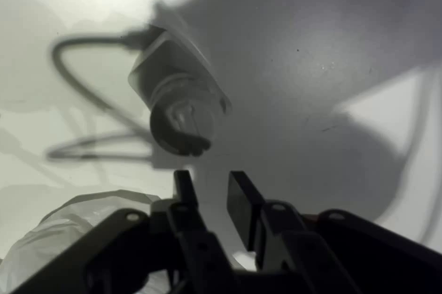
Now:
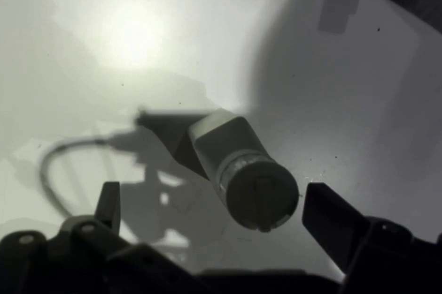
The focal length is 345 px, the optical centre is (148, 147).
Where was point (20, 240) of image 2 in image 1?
on the gripper
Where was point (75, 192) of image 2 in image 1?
[51, 150]
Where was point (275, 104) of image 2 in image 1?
[224, 10]
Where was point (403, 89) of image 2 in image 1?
out of view
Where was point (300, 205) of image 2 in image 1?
[273, 110]
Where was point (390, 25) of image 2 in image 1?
out of view
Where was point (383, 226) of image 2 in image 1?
on the gripper
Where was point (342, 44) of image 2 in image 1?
out of view
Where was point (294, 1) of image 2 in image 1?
out of view
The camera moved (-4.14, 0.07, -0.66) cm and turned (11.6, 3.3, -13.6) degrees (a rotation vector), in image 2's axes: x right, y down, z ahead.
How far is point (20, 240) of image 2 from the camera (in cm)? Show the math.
Same point in image 1: it moves with the camera, so can't triangulate
Estimated depth ≈ 10.5 cm
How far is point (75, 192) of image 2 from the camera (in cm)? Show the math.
Same point in image 1: (51, 150)
Lens distortion: small
Corrected for the turn = (51, 150) rotated by (-11.6, -3.3, 13.6) degrees = (21, 195)
Parallax in x = 21 - 75 = -54 px
Pixels from centre = 21 - 148 = -127 px
Depth = (focal length × move right - pixels from centre × move ahead) / parallax = (345 × (-4.14) - (-127) × (-0.66)) / (-54) = (-1428.3 - 83.82) / (-54) = -1512.12 / (-54) = 28.0 cm
